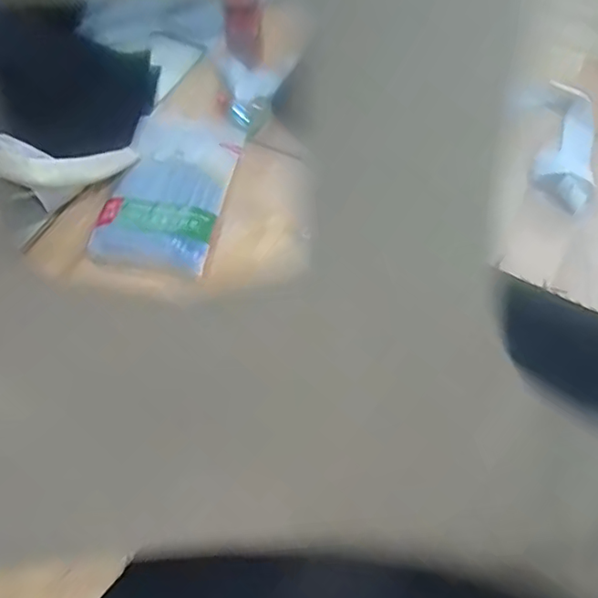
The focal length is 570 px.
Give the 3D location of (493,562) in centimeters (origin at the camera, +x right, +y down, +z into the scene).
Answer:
(11.6, 15.8, 33.9)

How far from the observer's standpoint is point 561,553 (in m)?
0.327

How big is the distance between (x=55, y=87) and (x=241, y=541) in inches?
14.87

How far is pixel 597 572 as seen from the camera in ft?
1.057

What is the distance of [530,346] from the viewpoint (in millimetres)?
438

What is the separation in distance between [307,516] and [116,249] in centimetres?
29.6

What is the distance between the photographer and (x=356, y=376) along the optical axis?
33.5 cm

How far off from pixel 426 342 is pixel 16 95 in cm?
36.4

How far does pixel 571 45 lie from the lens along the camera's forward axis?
24.99 inches

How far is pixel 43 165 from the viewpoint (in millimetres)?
509

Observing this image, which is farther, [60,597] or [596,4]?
[596,4]

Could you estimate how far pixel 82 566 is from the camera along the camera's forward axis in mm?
408

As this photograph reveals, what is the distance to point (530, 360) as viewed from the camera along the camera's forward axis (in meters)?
0.430

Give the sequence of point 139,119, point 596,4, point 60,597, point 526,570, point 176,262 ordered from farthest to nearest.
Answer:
point 596,4 → point 139,119 → point 176,262 → point 60,597 → point 526,570

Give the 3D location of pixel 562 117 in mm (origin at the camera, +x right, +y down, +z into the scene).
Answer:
(271, -187, 583)

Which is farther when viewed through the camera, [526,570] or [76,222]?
[76,222]

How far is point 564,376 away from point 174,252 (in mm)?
339

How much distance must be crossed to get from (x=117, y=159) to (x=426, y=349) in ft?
1.284

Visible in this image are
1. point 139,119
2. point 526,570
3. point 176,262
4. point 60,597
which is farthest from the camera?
point 139,119

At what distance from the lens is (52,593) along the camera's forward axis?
401 millimetres

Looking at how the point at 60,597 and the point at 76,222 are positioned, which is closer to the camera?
the point at 60,597

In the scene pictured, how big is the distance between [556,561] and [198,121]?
49.4cm

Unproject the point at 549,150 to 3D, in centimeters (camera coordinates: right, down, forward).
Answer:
(24.8, -14.7, 56.4)
